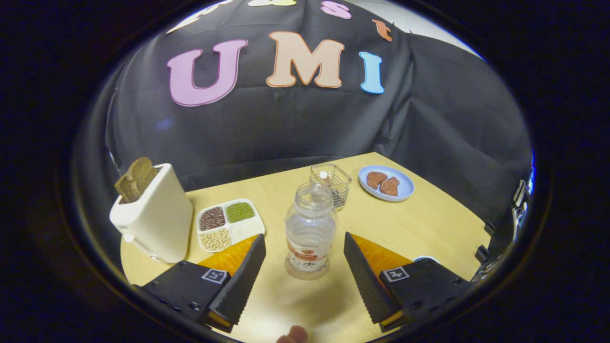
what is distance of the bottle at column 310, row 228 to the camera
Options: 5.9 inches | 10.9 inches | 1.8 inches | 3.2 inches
5.9 inches

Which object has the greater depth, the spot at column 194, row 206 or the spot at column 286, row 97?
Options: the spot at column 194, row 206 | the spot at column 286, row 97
the spot at column 286, row 97

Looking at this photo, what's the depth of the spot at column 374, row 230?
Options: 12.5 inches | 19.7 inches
12.5 inches

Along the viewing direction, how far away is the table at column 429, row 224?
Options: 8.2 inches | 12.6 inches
12.6 inches

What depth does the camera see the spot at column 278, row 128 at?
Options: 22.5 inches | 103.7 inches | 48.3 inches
22.5 inches

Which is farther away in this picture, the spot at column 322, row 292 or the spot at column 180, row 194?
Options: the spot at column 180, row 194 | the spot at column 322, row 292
the spot at column 180, row 194

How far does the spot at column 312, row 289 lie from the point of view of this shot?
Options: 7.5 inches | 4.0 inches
7.5 inches

